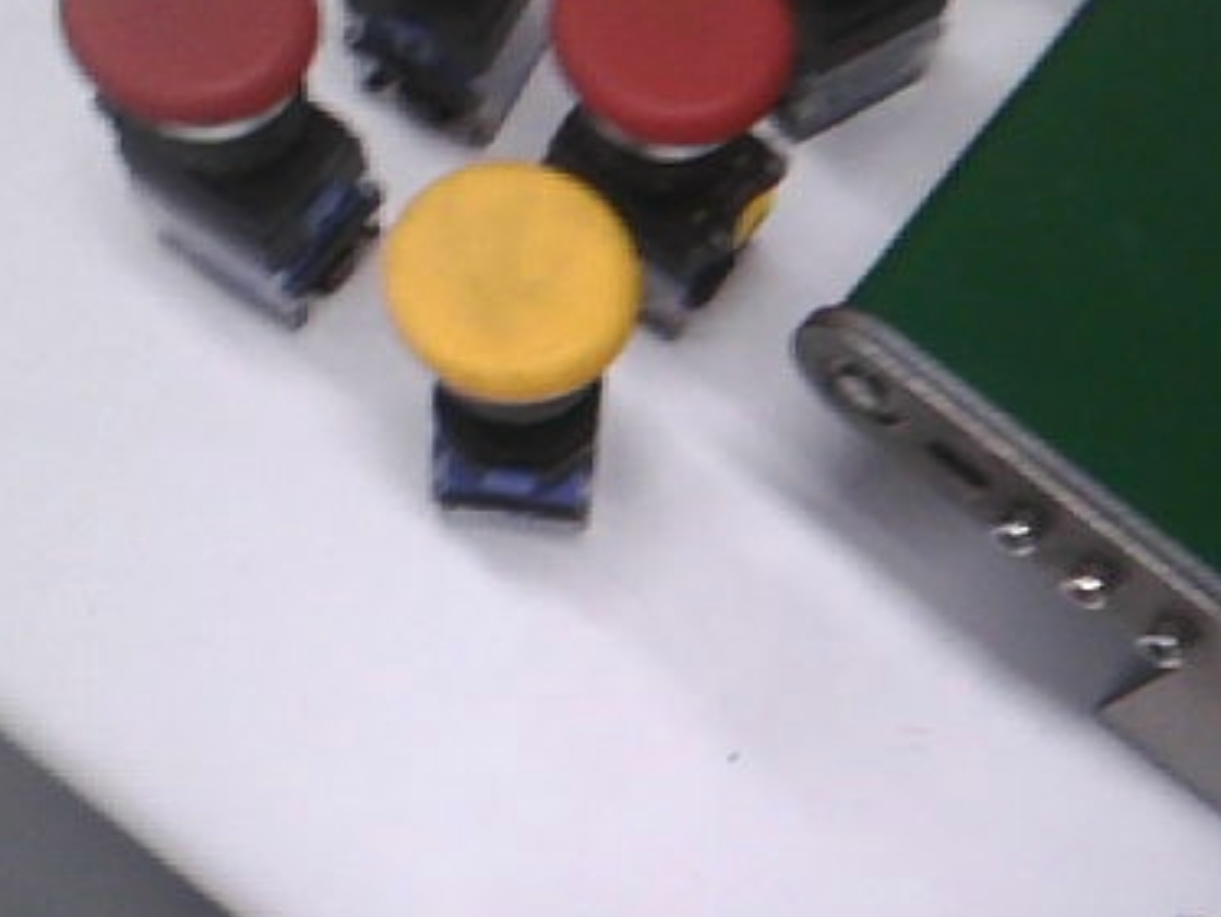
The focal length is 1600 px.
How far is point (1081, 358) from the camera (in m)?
0.249
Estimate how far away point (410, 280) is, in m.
0.235
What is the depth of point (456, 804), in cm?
29.1
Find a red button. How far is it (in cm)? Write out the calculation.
Position in the image: (672, 44)
Edges: (558, 54), (793, 54)
Size in the image = 793 - 558 = 235 px
Actual size: about 3.6 cm
Depth = focal length * actual size / size in the image = 1600 * 3.6 / 235 = 24.5 cm
